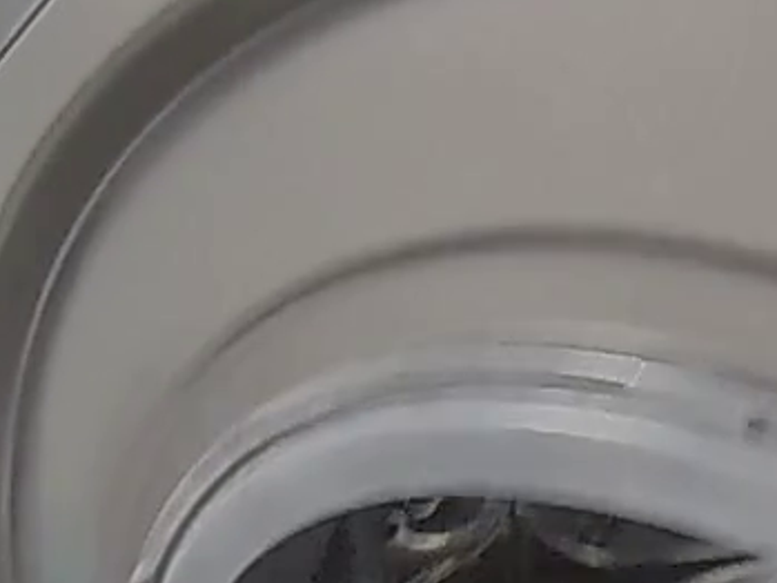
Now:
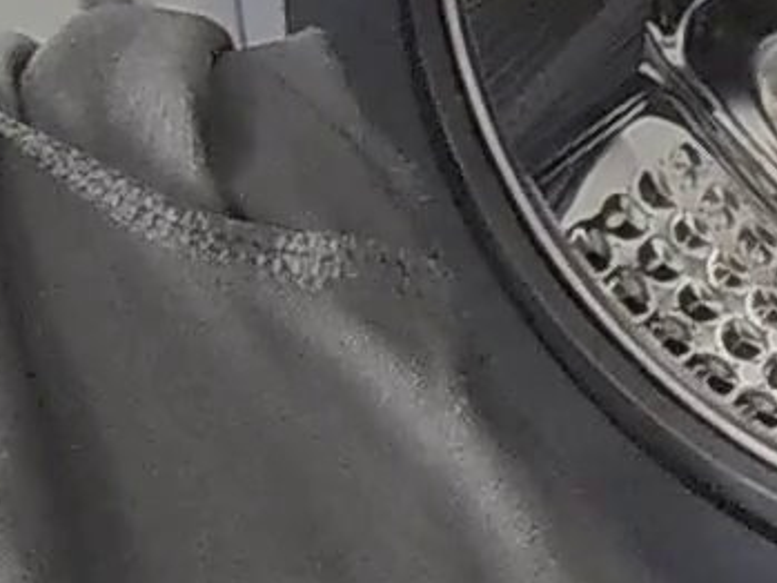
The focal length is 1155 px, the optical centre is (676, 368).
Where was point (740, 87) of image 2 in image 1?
out of view
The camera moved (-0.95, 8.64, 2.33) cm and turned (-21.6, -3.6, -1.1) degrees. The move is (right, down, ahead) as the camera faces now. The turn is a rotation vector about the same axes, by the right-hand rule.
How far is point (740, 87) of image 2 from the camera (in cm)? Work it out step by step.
Same point in image 1: out of view, so can't triangulate
Depth by eye ≈ 58.8 cm
